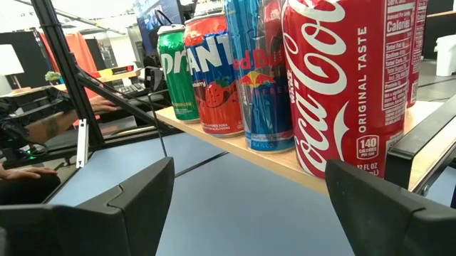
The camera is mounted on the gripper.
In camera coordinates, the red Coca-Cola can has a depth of 13.8 cm.
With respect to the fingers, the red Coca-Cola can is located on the right.
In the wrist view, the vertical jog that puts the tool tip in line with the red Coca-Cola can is 3.5 cm up.
